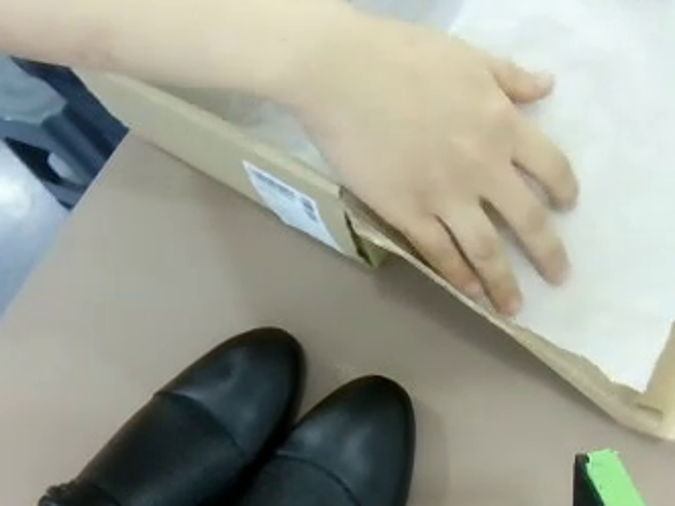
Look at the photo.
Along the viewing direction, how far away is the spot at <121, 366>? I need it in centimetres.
About 47.9 centimetres.
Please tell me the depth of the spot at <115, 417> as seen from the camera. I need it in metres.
About 0.468 metres.
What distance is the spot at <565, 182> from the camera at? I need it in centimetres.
About 35.4 centimetres.
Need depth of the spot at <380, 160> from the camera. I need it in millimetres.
About 329 millimetres.
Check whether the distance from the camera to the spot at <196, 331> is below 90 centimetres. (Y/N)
Y.
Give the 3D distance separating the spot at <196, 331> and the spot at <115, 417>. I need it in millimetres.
About 80 millimetres.
